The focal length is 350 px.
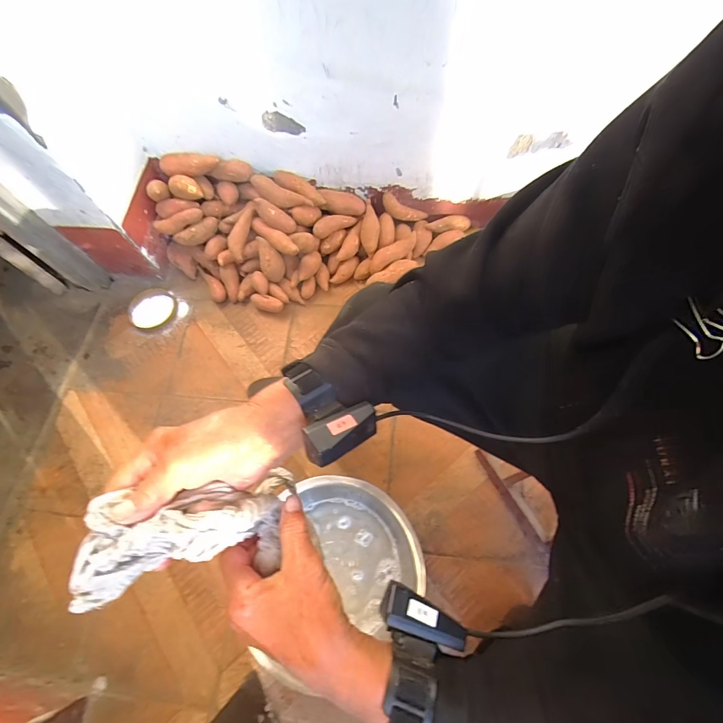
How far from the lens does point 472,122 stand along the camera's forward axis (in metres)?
0.85

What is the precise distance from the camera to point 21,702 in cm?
65.1

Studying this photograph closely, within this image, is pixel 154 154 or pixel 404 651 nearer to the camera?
pixel 404 651

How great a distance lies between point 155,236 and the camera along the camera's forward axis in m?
1.01

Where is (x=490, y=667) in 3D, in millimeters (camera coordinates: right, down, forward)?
(102, 242, 281)

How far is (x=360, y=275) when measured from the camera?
1.03 m

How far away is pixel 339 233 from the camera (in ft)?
3.36

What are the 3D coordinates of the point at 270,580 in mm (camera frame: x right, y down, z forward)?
(-78, 186, 302)

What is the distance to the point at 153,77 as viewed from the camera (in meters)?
0.80

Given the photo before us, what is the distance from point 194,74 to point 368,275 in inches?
23.42

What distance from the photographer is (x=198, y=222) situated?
95.7 cm

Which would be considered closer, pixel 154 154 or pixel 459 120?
pixel 459 120

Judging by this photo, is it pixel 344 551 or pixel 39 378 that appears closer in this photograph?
pixel 344 551

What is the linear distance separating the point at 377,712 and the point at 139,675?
0.75 meters

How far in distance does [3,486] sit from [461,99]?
1426mm

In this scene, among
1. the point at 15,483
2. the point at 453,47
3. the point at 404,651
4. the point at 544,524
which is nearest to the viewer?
the point at 404,651

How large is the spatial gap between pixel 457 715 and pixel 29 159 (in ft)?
3.56

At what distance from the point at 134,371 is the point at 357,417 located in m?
0.91

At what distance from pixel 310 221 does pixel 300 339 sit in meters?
0.34

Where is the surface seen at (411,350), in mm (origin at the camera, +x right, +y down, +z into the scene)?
(50, -11, 353)

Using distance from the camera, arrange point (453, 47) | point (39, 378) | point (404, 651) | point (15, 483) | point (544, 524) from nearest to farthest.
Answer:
1. point (404, 651)
2. point (453, 47)
3. point (544, 524)
4. point (15, 483)
5. point (39, 378)

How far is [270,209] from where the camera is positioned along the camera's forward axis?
0.95 meters

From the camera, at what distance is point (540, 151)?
2.839ft
